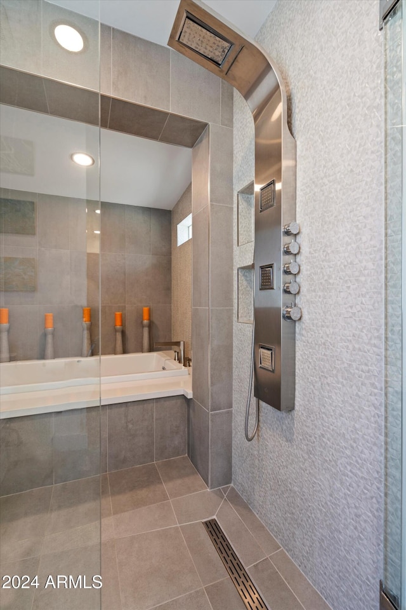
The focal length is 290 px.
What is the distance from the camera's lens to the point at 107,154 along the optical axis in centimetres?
234

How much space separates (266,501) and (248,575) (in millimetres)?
306

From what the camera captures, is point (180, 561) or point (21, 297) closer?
point (21, 297)

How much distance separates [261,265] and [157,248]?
2425mm

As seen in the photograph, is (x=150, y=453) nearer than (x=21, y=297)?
No

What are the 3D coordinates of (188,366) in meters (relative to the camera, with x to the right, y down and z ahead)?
(-0.14, 0.58, 2.69)

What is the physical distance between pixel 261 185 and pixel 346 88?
1.48ft

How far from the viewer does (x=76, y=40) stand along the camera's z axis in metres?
0.79

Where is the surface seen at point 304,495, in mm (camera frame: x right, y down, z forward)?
(405, 758, 1134)

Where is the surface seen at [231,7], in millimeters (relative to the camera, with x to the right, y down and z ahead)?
(132, -1386, 1332)

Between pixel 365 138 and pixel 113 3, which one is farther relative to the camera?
pixel 113 3

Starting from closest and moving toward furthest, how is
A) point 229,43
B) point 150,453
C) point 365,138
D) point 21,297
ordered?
point 21,297, point 365,138, point 229,43, point 150,453

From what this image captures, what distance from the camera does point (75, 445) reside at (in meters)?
0.77

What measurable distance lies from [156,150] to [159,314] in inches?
72.2

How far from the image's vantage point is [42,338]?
2.32 ft

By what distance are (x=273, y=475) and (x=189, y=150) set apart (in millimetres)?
2269

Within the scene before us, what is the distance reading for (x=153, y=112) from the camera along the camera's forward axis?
1.57 metres

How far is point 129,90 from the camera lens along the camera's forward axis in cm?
148

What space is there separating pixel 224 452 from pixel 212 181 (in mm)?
1635

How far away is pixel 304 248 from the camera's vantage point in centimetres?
114

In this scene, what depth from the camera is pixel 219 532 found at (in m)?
1.38

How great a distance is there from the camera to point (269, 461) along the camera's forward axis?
1375 millimetres

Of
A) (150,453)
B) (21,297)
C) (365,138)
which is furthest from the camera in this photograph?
(150,453)
